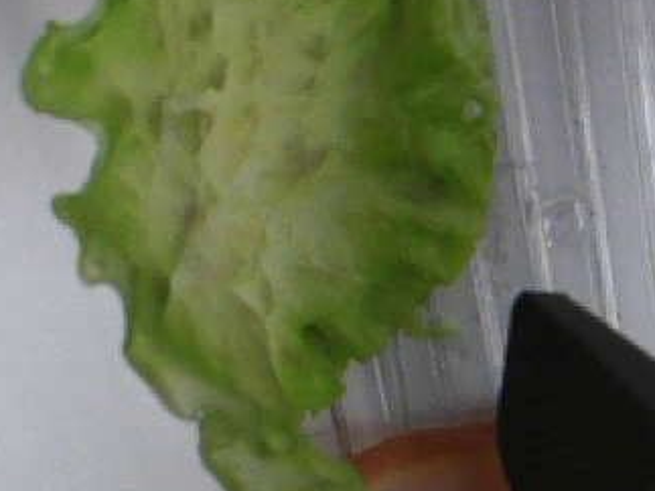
[request] quick check: the surface at 270,485 or the surface at 17,76 closer to cam?
[reply] The surface at 270,485
[request] quick check: the surface at 597,368 or the surface at 3,57 closer to cam?
[reply] The surface at 597,368
[request] quick check: the surface at 167,141 or the surface at 580,193 closer to cam?
[reply] The surface at 167,141
[request] In the actual world, the surface at 3,57 is how far from the surface at 167,141?
[reply] 2.6 in
[request] Estimate depth: the surface at 45,416.
[reply] 8.2 in
[request] Between the surface at 45,416 and the surface at 270,485, what's the distance?
[reply] 3.6 in
